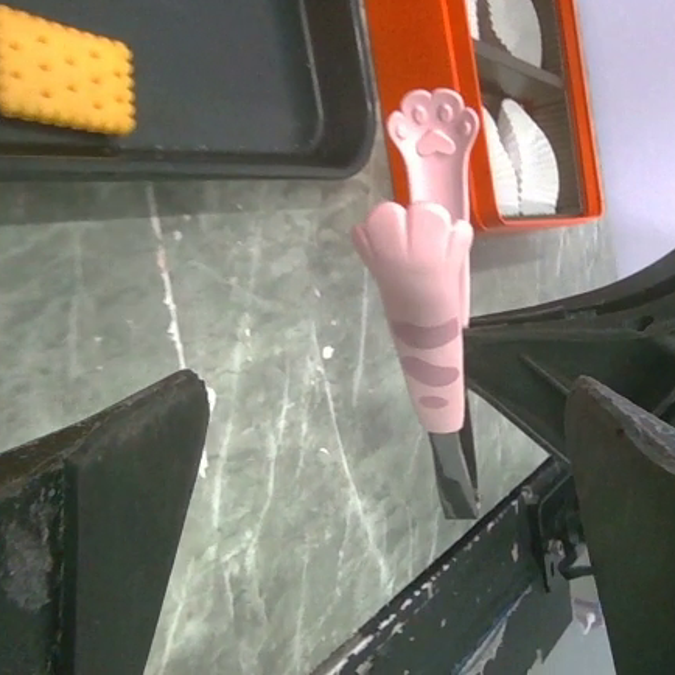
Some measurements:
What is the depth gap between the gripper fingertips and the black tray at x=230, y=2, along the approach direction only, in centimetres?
~20.4 cm
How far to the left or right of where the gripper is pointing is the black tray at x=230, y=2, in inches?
left 2.9 in
